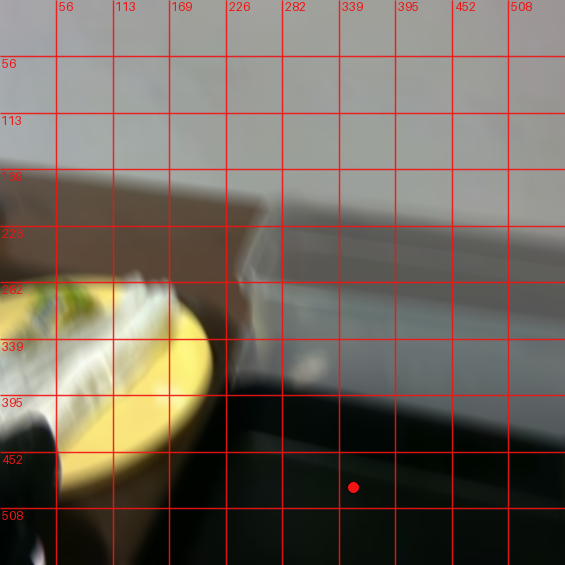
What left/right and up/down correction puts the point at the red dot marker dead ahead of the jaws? Slide 2.9 centimetres right and 15.5 centimetres down.
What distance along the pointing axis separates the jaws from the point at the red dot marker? 14.1 centimetres from the fingertips.
